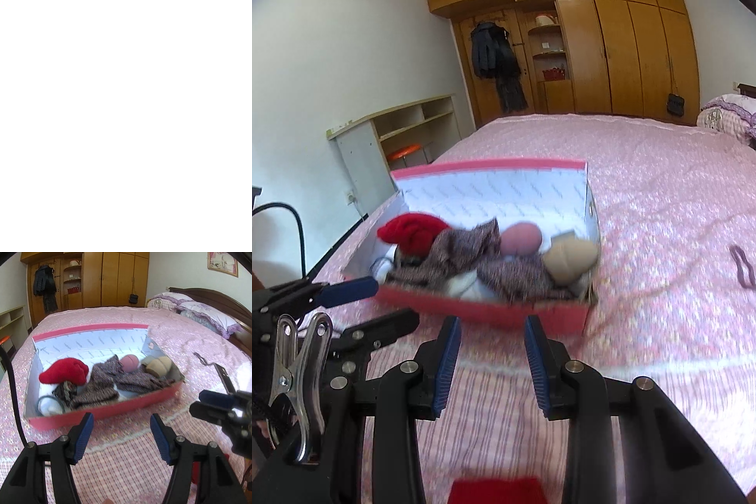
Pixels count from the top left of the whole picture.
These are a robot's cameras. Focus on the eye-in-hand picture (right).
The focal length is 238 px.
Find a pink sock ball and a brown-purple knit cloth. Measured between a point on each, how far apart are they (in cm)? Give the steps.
Pink sock ball: pixel (520, 238), depth ≈ 23.9 cm
Brown-purple knit cloth: pixel (470, 248), depth ≈ 24.0 cm
Offset across the image ≈ 5.2 cm
Depth offset = 24.0 - 23.9 = 0.1 cm
Straight-line distance = sqrt(offset across the image^2 + depth offset^2) = sqrt(5.2^2 + 0.1^2) = 5.2 cm
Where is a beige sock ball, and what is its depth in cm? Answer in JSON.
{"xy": [569, 258], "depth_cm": 18.0}
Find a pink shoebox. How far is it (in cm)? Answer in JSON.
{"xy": [486, 310], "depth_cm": 19.0}
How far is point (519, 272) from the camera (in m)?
0.213
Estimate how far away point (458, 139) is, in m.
2.033
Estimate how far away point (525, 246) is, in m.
0.236
